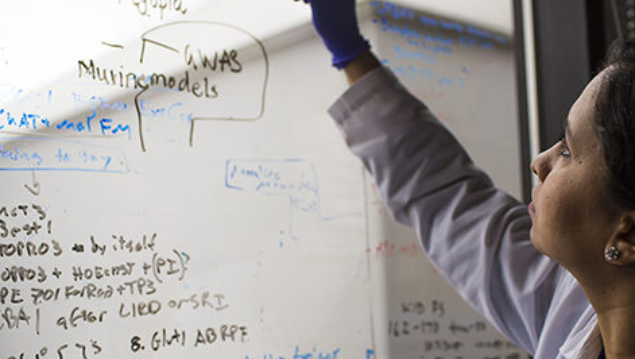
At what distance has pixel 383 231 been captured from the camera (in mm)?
1158

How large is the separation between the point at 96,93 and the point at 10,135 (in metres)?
0.13

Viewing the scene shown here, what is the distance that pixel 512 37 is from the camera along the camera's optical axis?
4.44 feet

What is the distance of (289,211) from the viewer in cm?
103

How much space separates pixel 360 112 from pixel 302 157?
0.45 feet

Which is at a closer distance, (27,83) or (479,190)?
(27,83)

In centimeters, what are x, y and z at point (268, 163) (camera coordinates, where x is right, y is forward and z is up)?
(-9, 102, 3)

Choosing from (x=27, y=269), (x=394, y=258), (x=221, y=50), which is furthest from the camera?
(x=394, y=258)

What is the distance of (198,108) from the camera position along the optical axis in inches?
37.3

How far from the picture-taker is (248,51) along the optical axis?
998mm

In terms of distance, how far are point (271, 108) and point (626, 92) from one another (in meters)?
0.58

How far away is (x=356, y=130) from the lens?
3.46 ft

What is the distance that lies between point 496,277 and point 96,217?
68cm

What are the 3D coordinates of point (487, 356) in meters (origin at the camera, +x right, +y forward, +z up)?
(0.39, 1.29, -0.41)

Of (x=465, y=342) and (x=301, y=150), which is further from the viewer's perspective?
(x=465, y=342)

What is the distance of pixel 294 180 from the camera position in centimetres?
104

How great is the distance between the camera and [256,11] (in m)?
1.01

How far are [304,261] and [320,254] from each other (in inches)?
1.5

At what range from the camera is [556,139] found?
1.30 metres

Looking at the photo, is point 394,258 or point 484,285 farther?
point 394,258

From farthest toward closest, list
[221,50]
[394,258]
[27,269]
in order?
[394,258]
[221,50]
[27,269]

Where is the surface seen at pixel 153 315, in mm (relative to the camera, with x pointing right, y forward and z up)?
(-255, 888, -210)

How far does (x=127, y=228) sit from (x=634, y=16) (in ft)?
4.29
